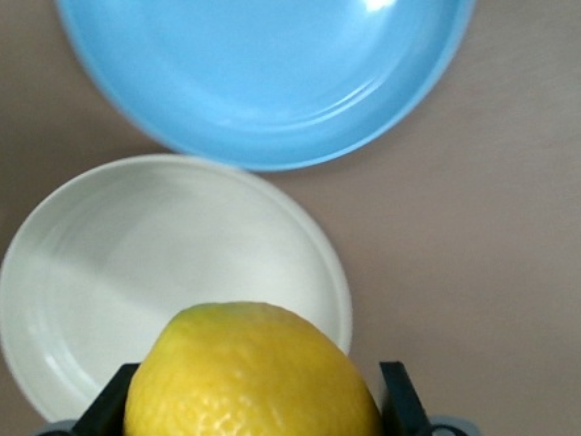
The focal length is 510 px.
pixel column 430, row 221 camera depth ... 29.9 cm
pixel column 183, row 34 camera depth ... 27.0 cm
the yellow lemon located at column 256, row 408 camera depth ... 11.5 cm
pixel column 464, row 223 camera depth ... 29.8 cm
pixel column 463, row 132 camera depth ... 28.2 cm
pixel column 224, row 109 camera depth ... 27.8 cm
